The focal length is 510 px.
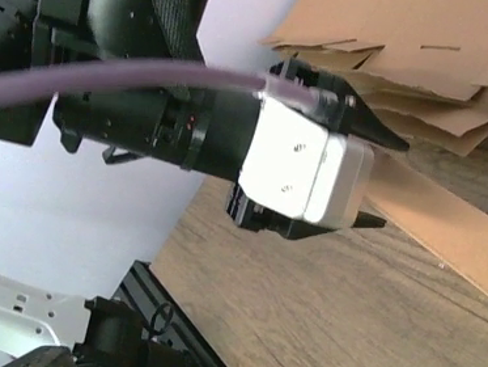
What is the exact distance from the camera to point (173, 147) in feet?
0.942

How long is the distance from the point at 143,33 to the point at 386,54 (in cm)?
43.5

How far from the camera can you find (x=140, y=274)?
828mm

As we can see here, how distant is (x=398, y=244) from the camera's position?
1.492 ft

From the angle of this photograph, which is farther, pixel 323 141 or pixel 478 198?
pixel 478 198

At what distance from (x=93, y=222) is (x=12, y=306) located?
373 mm

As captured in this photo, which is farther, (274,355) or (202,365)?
(202,365)

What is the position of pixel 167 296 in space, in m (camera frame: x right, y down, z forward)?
(-0.105, 0.160, 0.735)

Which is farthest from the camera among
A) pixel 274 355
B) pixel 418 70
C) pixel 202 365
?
pixel 202 365

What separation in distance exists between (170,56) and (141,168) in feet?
2.012

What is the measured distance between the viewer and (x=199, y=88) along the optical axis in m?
0.281

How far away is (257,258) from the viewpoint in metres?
0.612

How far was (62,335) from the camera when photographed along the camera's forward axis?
0.485 m

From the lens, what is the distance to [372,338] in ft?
1.394

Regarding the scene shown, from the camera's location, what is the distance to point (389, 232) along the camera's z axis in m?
0.470

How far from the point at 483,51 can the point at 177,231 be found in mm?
513

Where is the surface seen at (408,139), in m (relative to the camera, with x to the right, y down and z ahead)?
(0.170, -0.045, 0.512)

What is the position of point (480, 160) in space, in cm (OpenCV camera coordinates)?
(20.9, -2.0, 43.0)

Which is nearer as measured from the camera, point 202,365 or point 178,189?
point 202,365

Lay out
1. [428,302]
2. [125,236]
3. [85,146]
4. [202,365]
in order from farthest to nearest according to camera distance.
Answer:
[125,236], [85,146], [202,365], [428,302]

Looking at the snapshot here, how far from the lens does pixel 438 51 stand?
53.5 centimetres

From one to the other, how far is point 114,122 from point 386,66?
407 mm

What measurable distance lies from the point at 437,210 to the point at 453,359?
151 millimetres
